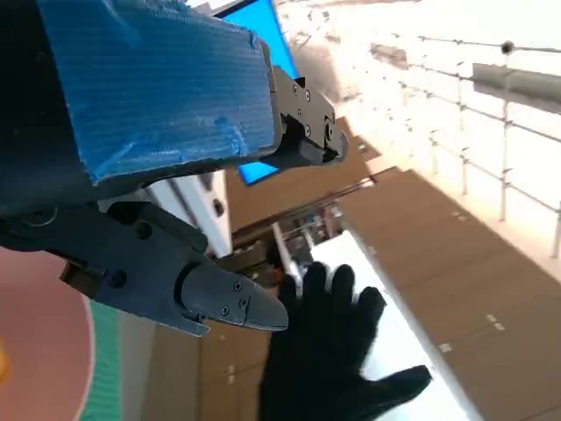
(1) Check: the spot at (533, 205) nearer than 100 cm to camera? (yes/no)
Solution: no
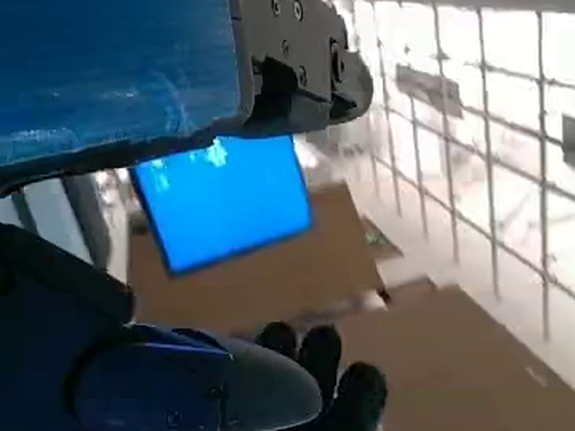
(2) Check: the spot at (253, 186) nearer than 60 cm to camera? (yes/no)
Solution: no
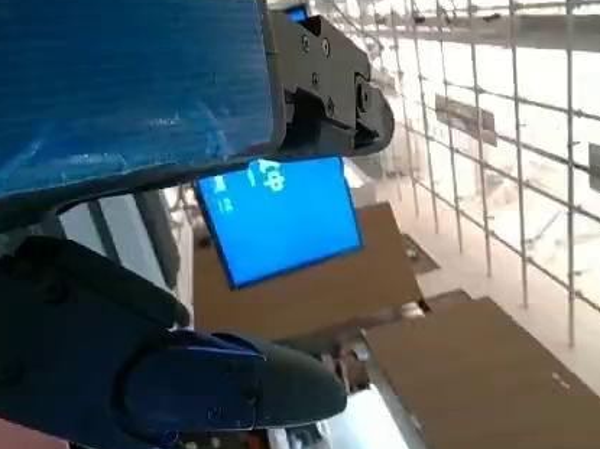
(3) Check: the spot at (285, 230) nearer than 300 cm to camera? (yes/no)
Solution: yes
